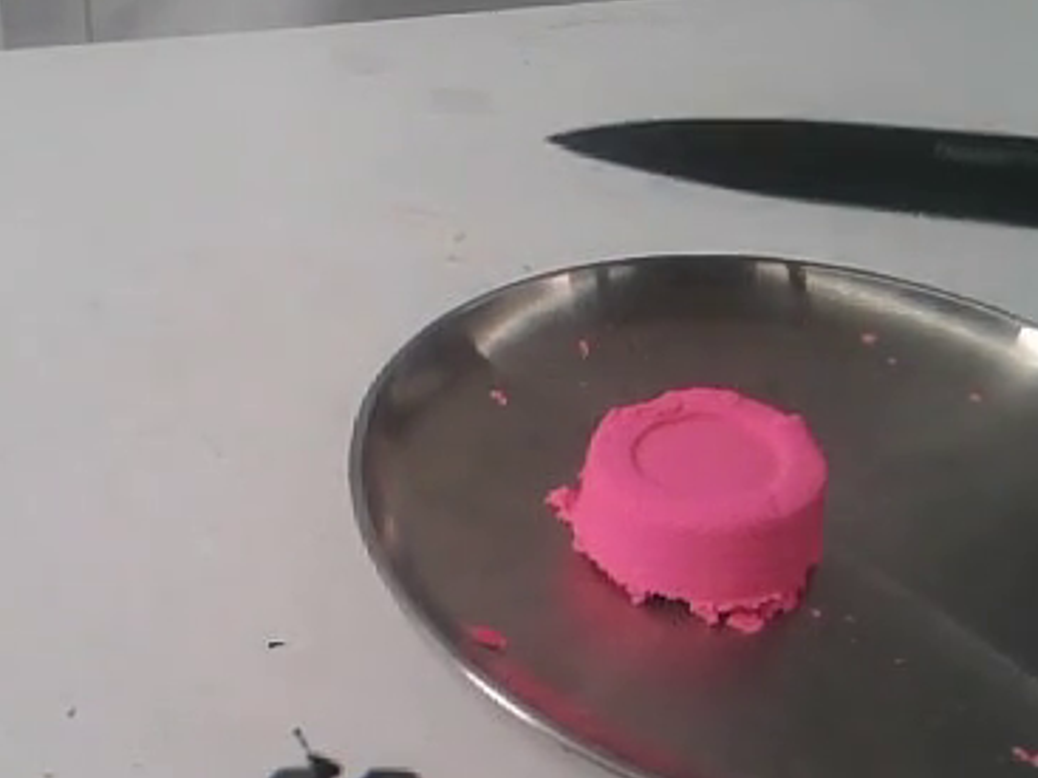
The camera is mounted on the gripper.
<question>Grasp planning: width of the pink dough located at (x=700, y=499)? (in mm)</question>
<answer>around 64 millimetres</answer>
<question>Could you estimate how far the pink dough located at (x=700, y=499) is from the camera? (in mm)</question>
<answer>around 363 millimetres</answer>
